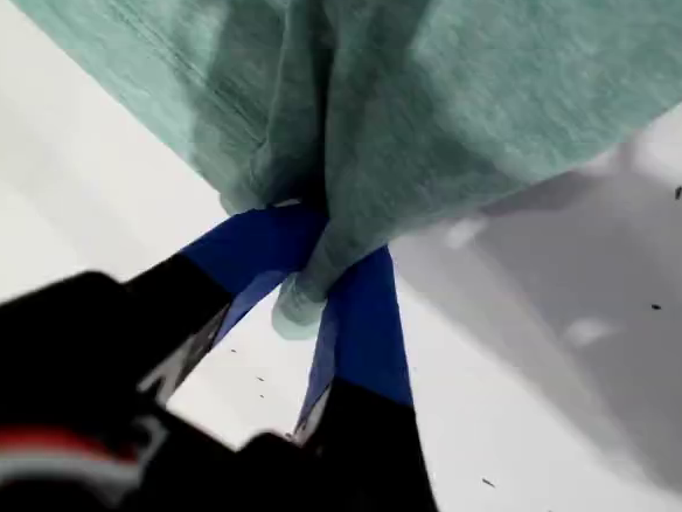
Operator: what depth is the surface at 475,479 at
Robot: Roughly 200 mm.
Operator: In the actual world, the surface at 484,405 is how far from the surface at 470,493?
Robot: Roughly 52 mm.
Operator: What's the z-distance of the surface at 453,410 from the camera?
Robot: Roughly 180 mm.
Operator: Check whether the distance from the camera to the surface at 484,405 exceeds 400 mm. Return a boolean.
Robot: False
Operator: how far is it the surface at 590,498 to the surface at 672,244
Robot: Roughly 102 mm.
Operator: If you measured straight from the surface at 453,410 to the surface at 475,479 with a ruler, what would you get?
Robot: Roughly 36 mm.
